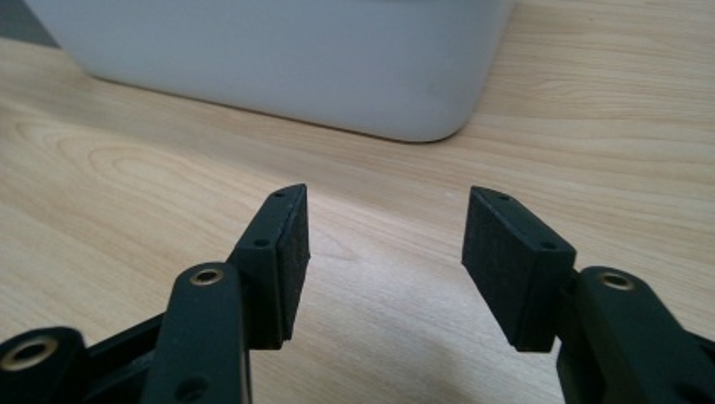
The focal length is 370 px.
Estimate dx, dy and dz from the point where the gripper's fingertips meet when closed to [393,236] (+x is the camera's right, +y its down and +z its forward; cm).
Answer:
(0.7, 0.8, 4.2)

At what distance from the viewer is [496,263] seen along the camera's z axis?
0.08 metres

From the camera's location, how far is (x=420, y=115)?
17.5 cm

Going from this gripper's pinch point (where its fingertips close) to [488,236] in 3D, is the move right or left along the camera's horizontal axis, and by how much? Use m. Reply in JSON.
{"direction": "right", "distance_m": 0.023}

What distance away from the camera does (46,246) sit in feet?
0.55

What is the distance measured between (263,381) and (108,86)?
246mm

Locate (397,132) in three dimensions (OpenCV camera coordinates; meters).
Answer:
(0.021, -0.036, 0.188)

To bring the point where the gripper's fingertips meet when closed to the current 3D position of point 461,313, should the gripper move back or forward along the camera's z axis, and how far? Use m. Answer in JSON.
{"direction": "forward", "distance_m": 0.018}

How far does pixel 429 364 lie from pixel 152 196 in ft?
0.50

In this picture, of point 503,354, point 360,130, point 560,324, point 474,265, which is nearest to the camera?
point 560,324

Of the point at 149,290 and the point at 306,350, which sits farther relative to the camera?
the point at 149,290

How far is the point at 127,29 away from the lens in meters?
0.21

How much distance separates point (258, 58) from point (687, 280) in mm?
204

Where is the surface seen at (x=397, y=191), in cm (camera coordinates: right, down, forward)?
(1.9, -0.5, 17.2)

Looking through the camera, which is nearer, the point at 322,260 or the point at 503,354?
the point at 503,354

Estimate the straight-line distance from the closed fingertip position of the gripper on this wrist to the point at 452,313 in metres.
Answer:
0.05

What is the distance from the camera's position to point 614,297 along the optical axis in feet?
0.20

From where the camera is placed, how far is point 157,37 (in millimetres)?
203

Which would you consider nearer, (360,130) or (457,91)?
(457,91)

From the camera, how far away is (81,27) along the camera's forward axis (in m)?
0.22

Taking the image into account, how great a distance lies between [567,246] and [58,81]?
34.7 centimetres

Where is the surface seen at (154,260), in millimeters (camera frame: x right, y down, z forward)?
(-88, 25, 158)

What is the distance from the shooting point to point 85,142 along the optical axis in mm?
219

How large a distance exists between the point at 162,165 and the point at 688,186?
25.4 cm

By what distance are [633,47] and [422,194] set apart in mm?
191

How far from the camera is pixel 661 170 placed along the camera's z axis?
6.52 inches

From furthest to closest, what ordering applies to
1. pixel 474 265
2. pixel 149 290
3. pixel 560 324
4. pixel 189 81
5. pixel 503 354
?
pixel 189 81, pixel 149 290, pixel 503 354, pixel 474 265, pixel 560 324
